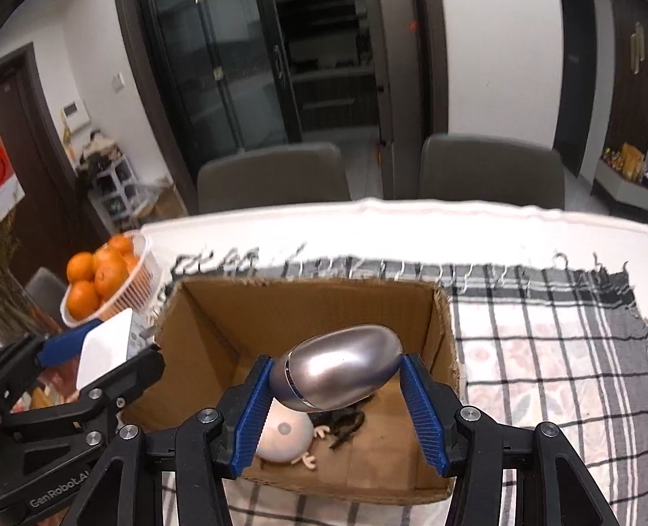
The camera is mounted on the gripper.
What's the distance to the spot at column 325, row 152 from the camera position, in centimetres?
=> About 55.1 centimetres.
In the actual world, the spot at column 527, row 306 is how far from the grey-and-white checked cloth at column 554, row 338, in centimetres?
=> About 6.2 centimetres.
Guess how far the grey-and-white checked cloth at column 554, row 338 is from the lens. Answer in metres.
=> About 0.274 metres.
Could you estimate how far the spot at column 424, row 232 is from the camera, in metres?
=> About 0.466 metres.
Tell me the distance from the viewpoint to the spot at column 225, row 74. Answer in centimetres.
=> About 117.3 centimetres.
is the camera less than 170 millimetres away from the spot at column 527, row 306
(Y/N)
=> N.
